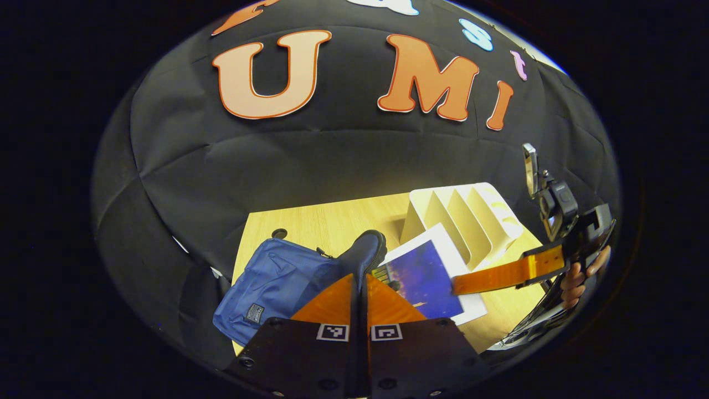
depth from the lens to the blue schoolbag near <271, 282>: 0.327 metres.
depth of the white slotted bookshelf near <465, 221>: 0.460 metres.
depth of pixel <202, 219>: 0.500 metres.
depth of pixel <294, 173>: 0.564 metres.
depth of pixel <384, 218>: 0.659 metres.
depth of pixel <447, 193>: 0.496 metres.
